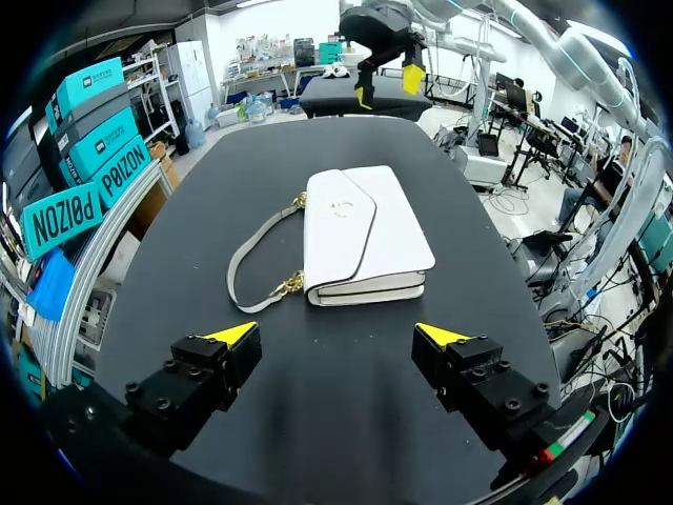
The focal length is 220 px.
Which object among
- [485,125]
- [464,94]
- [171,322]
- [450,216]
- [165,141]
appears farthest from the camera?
[464,94]

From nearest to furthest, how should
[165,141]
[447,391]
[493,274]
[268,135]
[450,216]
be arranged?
[447,391]
[493,274]
[450,216]
[268,135]
[165,141]

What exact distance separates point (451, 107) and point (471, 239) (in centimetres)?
523.1

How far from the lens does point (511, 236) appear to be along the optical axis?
1314 millimetres

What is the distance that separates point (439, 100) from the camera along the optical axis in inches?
151.72

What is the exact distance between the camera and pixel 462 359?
0.206 ft

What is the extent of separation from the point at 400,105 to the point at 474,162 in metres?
0.919

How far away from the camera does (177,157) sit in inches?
104.75

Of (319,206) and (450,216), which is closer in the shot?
(319,206)

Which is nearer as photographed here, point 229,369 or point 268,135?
point 229,369

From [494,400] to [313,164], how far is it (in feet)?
1.576

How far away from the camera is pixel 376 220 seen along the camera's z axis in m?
0.253

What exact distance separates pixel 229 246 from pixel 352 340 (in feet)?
0.743

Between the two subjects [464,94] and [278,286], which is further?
[464,94]

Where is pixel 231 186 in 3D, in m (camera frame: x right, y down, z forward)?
(-0.222, -0.136, 0.424)

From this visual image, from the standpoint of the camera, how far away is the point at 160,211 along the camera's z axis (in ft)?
1.298

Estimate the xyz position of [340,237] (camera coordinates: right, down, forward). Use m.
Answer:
(0.004, -0.015, 0.242)

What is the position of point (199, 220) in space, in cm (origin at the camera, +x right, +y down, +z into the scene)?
(-25.9, -5.7, 36.2)

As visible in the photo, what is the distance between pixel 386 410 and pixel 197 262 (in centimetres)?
32.3

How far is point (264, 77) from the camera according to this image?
327.9 cm

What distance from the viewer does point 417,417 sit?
0.163 m

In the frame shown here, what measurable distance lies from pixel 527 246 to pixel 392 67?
4490 mm

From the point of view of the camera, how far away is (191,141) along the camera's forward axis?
2.622 meters
